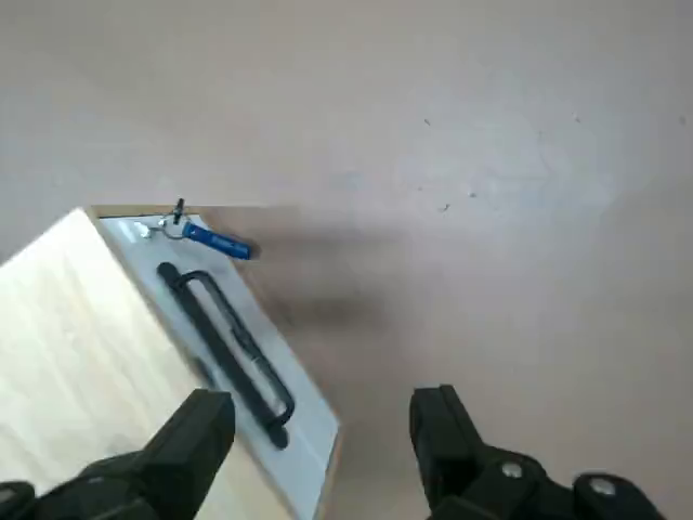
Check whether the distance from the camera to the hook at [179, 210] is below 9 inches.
no
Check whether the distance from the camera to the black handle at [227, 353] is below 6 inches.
no
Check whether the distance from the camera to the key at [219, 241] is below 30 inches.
yes
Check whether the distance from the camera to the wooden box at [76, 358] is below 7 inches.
no
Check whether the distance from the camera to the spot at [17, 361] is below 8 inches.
no
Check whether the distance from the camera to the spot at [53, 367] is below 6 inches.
no
